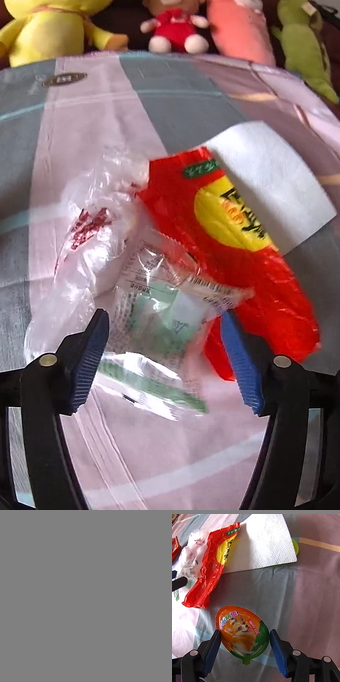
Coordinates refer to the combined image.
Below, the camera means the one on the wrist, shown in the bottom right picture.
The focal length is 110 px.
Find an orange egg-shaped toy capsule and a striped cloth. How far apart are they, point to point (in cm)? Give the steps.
Orange egg-shaped toy capsule: at (243, 632), depth: about 10.4 cm
Striped cloth: at (327, 600), depth: about 12.6 cm
Difference across the image: about 12.5 cm
Depth difference = 12.6 - 10.4 = 2.2 cm
Total distance = sqrt(difference across the image^2 + depth difference^2) = sqrt(12.5^2 + 2.2^2) = 12.7 cm
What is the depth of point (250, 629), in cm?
10.5
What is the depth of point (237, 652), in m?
0.11
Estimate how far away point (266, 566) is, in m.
0.16
